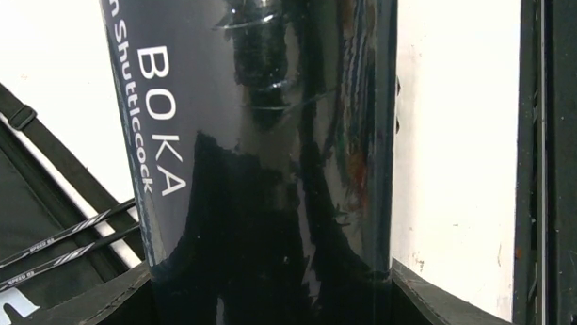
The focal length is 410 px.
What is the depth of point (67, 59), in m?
0.384
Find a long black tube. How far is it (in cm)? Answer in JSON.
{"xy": [254, 57], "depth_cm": 7.8}
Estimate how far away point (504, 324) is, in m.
0.082
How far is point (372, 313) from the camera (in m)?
0.102
